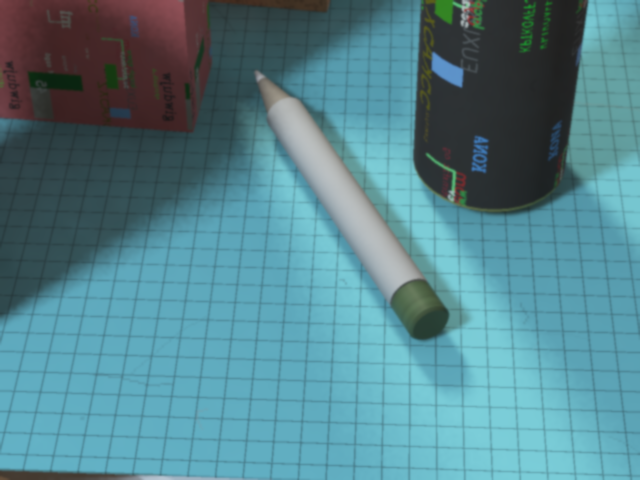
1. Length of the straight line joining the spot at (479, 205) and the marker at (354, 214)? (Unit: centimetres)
4.5
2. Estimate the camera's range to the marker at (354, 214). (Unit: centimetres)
52.6
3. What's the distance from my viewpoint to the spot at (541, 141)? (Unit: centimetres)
52.4
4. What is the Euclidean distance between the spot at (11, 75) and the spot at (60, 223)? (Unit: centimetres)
6.2
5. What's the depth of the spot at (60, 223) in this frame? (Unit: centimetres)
54.3
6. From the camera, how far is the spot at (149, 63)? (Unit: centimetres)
55.6
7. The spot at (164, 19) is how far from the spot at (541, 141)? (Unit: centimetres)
13.3
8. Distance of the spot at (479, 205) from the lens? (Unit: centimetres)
53.9
